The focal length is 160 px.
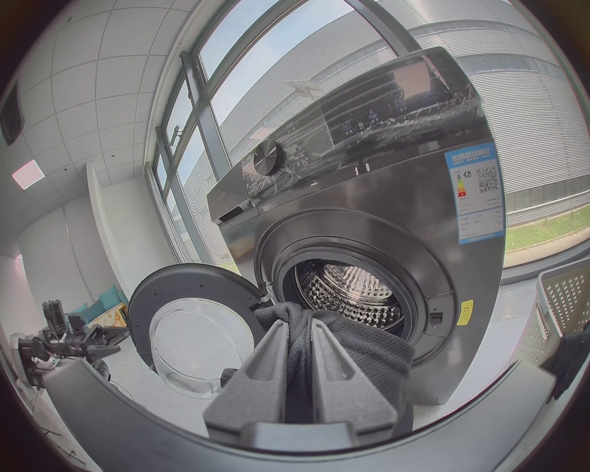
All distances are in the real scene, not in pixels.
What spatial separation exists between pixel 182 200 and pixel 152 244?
164.3 centimetres

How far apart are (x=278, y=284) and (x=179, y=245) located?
3.643 metres

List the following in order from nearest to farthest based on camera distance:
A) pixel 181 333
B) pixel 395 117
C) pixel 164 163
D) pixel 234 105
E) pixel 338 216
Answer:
pixel 395 117 → pixel 338 216 → pixel 181 333 → pixel 234 105 → pixel 164 163

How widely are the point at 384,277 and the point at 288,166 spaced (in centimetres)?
22.5

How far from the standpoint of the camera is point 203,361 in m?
0.290

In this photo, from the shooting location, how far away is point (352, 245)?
0.239 m

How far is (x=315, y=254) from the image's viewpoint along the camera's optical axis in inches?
11.08

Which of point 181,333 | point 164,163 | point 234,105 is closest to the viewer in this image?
point 181,333

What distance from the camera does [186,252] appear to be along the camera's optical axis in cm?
309.3

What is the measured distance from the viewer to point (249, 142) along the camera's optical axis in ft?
3.628

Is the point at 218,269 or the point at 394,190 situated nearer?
the point at 394,190

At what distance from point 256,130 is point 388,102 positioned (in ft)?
3.805

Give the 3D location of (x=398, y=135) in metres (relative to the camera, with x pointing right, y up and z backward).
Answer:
(0.112, 0.108, -0.137)

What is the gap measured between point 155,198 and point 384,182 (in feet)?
13.565

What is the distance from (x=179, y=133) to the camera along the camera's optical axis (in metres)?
1.571

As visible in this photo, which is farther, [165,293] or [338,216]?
[165,293]

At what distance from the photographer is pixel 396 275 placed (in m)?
0.214

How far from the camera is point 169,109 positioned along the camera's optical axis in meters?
1.595

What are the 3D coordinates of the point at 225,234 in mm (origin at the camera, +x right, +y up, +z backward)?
(-201, 3, -439)

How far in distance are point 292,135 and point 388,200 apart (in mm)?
164

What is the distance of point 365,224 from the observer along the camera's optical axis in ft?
0.691

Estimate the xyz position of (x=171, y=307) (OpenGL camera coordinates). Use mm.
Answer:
(-314, -184, -321)

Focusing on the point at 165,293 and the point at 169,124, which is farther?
the point at 169,124
